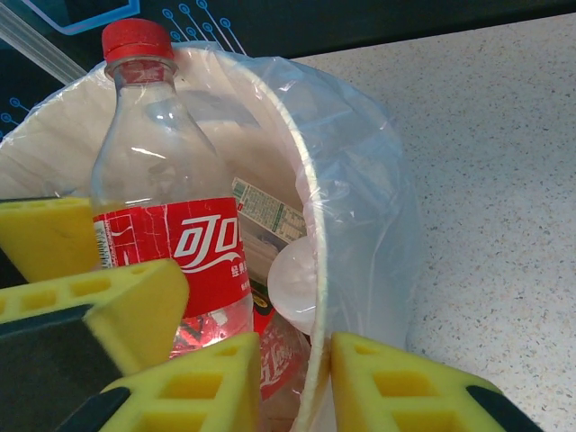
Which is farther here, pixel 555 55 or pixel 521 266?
pixel 555 55

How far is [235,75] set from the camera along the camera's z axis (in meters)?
0.15

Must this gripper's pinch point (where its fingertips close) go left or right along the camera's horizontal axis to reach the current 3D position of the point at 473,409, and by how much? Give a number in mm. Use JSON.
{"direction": "right", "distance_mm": 28}

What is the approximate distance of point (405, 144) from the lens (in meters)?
0.43

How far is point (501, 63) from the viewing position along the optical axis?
16.60 inches

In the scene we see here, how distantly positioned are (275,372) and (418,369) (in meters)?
0.15

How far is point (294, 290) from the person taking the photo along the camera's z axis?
0.18 m

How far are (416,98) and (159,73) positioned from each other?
0.38 meters

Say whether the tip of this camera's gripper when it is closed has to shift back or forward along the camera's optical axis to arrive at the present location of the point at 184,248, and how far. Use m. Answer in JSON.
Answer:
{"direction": "forward", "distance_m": 0.044}

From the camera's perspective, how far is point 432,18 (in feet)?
1.53

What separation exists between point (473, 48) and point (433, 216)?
0.24 m

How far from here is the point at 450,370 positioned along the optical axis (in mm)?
68

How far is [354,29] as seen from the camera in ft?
1.68

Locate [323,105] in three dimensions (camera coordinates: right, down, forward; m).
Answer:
(0.013, -0.042, 0.131)

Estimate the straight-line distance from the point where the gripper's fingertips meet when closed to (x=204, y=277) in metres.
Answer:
0.06

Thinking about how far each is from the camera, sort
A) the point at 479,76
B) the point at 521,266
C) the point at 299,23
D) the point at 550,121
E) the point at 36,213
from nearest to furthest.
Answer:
the point at 36,213, the point at 521,266, the point at 550,121, the point at 479,76, the point at 299,23

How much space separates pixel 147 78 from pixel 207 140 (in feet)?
0.12

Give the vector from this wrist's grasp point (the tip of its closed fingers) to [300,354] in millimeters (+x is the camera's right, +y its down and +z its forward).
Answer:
(5, 45, 116)

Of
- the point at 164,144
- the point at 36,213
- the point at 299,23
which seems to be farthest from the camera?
the point at 299,23

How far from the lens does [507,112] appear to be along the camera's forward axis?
396 millimetres

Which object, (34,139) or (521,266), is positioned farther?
(521,266)

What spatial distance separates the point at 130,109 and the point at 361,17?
17.66 inches

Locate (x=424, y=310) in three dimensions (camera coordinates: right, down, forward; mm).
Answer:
(136, 92, 354)

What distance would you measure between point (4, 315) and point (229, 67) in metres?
0.12

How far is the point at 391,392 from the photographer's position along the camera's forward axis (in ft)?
0.23

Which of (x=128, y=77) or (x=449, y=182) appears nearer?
(x=128, y=77)

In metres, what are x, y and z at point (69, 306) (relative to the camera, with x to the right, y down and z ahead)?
(-0.053, 0.021, 0.085)
